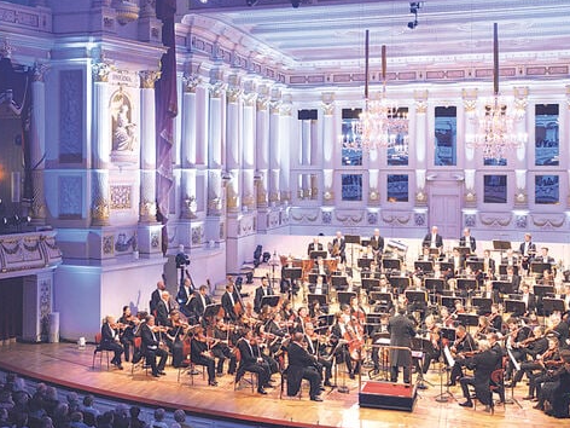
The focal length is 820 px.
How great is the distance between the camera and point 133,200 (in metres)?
22.7

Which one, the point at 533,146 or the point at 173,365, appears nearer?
the point at 173,365

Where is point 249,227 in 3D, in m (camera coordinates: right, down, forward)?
(-1.52, 0.58, 34.38)

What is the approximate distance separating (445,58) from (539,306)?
18901 mm

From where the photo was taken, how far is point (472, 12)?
87.6 feet

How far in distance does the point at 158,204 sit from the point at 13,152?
14.6ft

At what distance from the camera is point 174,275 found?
2548 centimetres

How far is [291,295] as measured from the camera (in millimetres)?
25132

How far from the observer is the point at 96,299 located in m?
21.3

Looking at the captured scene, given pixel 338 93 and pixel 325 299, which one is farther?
pixel 338 93

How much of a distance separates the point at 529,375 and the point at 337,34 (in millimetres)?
17605

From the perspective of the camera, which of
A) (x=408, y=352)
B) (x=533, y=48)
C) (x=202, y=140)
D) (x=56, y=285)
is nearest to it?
(x=408, y=352)

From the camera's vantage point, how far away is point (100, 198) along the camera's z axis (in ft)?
70.2

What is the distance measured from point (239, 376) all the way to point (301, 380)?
130 centimetres

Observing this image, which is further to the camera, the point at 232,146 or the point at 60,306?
the point at 232,146

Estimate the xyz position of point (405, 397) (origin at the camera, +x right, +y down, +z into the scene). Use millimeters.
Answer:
(2260, 3481, 15996)

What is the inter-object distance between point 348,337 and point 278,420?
3.52m

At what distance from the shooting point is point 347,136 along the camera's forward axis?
4034 centimetres

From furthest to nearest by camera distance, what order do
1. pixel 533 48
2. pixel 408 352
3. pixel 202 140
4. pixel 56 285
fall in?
pixel 533 48 → pixel 202 140 → pixel 56 285 → pixel 408 352

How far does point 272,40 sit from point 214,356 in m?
17.9

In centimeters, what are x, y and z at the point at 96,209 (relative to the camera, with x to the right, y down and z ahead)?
(-502, -11, 2138)

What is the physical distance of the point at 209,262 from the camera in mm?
28429

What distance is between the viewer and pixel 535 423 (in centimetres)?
1550
